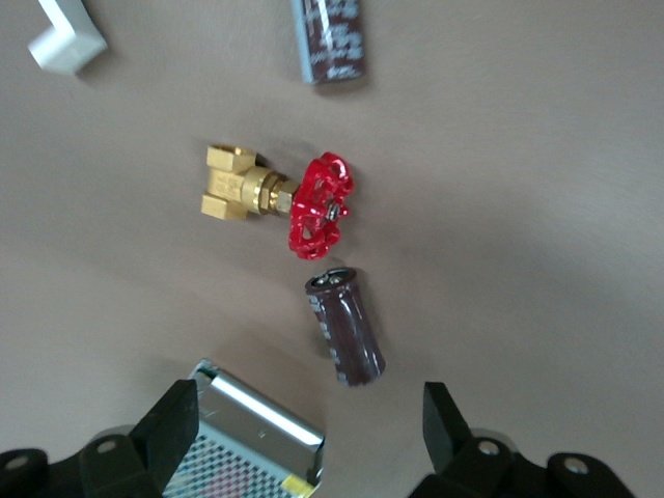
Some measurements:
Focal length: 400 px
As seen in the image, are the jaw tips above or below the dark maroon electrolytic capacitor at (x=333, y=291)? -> Below.
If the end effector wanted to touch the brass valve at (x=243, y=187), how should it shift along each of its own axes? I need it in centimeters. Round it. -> 3 centimeters to the left; 9 centimeters up; 4 centimeters forward.
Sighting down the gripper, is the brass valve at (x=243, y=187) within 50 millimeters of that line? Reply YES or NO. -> NO
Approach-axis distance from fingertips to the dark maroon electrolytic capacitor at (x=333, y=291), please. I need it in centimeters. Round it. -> Roughly 5 centimeters.
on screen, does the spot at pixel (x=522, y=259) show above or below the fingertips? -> Above.
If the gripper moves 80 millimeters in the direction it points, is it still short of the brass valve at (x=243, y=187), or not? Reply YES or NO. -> NO
